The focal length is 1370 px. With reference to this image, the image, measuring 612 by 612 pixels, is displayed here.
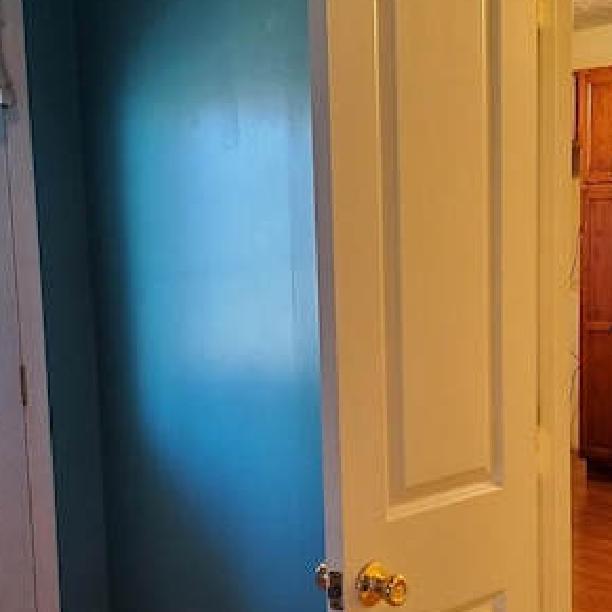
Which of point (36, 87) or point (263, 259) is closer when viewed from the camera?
point (263, 259)

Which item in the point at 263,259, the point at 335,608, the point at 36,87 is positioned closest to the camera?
the point at 335,608

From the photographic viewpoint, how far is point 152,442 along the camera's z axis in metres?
3.73

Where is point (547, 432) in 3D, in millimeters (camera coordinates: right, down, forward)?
(435, 227, 2449)

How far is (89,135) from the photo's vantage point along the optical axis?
392 cm

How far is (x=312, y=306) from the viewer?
9.80ft

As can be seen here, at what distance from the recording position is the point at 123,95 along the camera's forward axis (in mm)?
3716

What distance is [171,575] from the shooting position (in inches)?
145

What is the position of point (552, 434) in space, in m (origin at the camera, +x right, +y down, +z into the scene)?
(0.44, 0.23, 2.45)

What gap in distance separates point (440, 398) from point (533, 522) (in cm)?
37

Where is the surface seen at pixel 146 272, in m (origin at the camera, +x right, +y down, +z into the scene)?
(-0.42, -0.09, 3.68)

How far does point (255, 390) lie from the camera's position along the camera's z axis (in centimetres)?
324

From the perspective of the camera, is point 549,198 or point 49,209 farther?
point 49,209

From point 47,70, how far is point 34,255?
20.2 inches

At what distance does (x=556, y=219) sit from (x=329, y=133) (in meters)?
0.60

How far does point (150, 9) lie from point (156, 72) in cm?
16

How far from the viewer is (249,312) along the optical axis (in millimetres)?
3241

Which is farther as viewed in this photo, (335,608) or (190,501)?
(190,501)

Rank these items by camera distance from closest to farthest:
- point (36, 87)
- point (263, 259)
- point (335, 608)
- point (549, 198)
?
1. point (335, 608)
2. point (549, 198)
3. point (263, 259)
4. point (36, 87)

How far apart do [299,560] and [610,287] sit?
170 inches

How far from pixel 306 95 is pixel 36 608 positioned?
1.84 metres

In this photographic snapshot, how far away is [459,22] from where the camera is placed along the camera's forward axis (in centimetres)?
219

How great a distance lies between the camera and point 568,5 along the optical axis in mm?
2470
